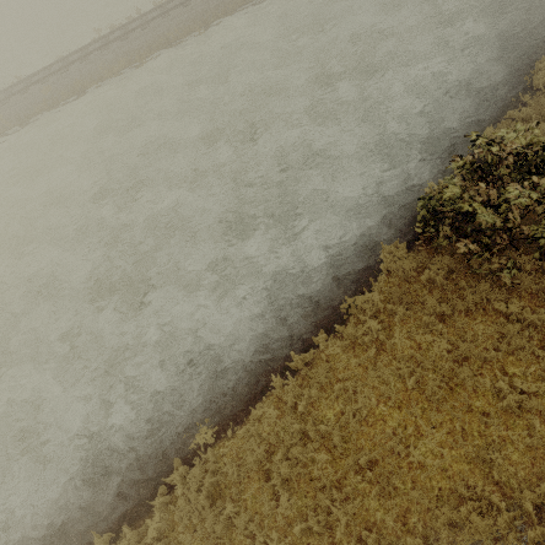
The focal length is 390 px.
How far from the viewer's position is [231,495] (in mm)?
8243

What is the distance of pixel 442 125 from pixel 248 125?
733cm

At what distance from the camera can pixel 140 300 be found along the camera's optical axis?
1234 centimetres

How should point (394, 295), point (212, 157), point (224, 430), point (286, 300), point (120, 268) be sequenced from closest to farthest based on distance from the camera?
point (394, 295)
point (224, 430)
point (286, 300)
point (120, 268)
point (212, 157)

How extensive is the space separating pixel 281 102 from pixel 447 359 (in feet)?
38.4

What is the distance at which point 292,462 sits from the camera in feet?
25.9

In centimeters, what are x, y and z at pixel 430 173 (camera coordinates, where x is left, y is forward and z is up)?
(-441, 1064, 279)

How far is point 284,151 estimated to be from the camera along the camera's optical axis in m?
13.6

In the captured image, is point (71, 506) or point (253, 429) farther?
point (71, 506)

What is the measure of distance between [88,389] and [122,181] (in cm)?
881

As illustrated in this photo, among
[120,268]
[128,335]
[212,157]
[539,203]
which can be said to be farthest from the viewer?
[212,157]

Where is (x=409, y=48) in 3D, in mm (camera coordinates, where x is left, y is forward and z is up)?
(-5210, 14092, 8538)

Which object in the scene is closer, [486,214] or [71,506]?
[486,214]

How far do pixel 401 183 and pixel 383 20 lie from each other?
967 cm

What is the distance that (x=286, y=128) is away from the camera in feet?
46.8

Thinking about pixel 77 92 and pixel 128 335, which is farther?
pixel 77 92

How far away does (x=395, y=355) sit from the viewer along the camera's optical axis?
8.37m

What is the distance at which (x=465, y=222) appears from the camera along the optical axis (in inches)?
370

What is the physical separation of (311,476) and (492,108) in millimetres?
10876

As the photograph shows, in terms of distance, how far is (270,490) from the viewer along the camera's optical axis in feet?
26.3

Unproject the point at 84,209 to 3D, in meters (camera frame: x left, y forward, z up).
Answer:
(7.78, 16.27, 2.69)
